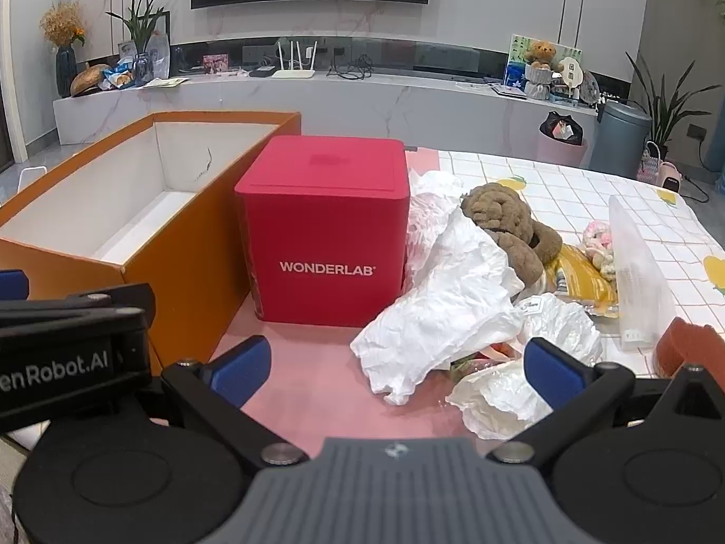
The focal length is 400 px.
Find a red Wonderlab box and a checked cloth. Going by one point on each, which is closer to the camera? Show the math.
Red Wonderlab box: at (324, 228), depth ≈ 25.7 cm
Checked cloth: at (686, 251), depth ≈ 45.6 cm
Comparison: 25.7 < 45.6
Closer: red Wonderlab box
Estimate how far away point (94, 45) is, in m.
1.65
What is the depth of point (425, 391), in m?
0.26
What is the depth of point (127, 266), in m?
0.17
